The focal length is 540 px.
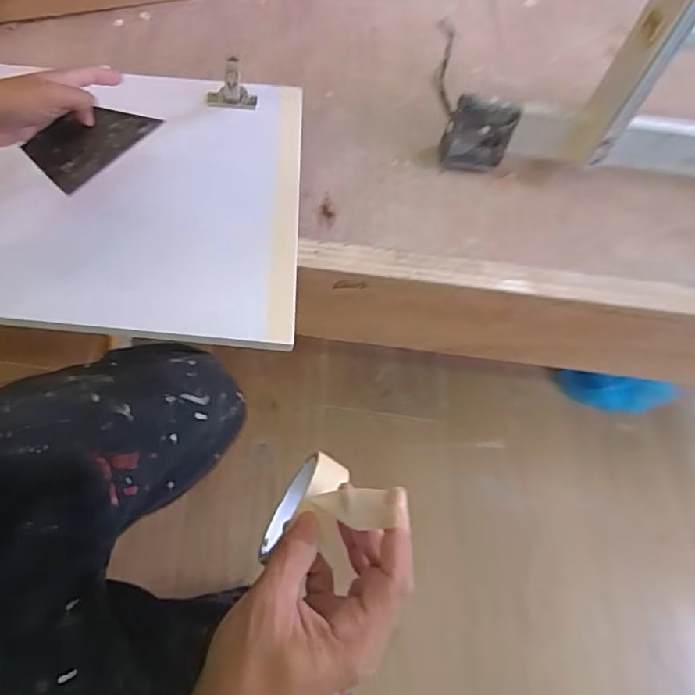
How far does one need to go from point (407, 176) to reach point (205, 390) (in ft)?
1.221

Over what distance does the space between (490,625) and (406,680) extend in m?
0.146

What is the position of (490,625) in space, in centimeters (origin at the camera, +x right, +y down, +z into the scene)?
(17.9, 36.9, 89.9)

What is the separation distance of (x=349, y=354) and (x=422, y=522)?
27.3cm

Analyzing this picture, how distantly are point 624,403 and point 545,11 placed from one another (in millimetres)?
634

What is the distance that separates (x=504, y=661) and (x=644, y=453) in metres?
0.388

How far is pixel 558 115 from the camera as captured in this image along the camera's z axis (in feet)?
2.161

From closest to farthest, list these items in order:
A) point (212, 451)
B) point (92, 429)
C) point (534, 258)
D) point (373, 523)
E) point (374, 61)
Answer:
point (373, 523) → point (92, 429) → point (212, 451) → point (534, 258) → point (374, 61)

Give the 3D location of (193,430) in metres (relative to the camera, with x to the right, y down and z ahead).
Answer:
(-0.168, 0.085, 0.576)

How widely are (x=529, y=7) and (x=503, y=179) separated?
1.215 ft

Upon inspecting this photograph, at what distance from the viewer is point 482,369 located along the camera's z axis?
0.980m

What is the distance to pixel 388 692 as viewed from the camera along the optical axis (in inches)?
32.29

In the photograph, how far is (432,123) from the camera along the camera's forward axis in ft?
2.386

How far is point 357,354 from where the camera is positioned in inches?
37.82

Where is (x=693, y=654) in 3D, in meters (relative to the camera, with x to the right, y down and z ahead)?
(0.440, 0.389, 0.933)

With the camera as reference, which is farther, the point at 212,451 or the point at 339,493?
the point at 212,451

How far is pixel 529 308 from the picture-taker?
646 mm

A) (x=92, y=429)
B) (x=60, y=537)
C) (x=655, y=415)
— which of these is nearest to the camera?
(x=60, y=537)

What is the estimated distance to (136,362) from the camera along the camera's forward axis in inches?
23.33

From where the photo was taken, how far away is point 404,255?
0.603 m

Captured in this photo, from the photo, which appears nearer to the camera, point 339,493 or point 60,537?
point 339,493

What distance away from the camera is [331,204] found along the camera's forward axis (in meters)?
0.660

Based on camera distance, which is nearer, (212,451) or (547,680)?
(212,451)
